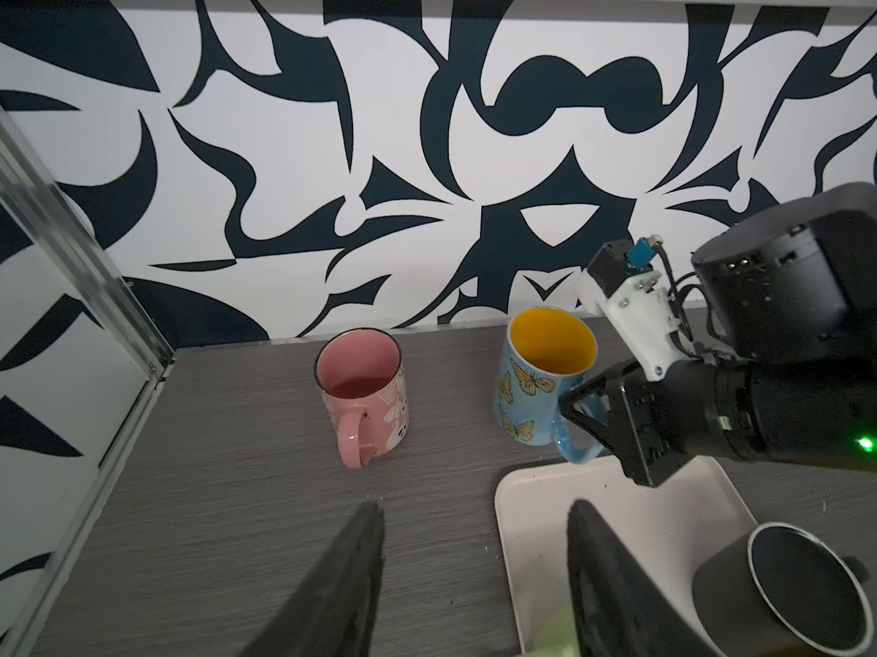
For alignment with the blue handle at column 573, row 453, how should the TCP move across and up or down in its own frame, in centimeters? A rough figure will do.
Right by 10 centimeters, then down by 17 centimeters

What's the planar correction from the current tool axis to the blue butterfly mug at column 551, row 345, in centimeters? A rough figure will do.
Right by 9 centimeters, then down by 11 centimeters

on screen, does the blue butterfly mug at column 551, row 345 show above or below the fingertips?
Above

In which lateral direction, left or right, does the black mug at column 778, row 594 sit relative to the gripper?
Right

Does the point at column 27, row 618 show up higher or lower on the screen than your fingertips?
Lower

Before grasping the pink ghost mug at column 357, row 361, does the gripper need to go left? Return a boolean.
True

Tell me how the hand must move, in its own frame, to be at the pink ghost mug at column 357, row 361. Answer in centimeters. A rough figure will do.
Left by 13 centimeters, then down by 14 centimeters, then forward by 29 centimeters

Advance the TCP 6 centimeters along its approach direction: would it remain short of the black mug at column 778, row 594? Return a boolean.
True

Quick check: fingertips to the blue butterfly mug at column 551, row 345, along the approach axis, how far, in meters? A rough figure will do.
~0.27 meters

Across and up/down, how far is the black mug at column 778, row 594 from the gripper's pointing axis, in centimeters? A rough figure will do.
Right by 23 centimeters, then down by 21 centimeters

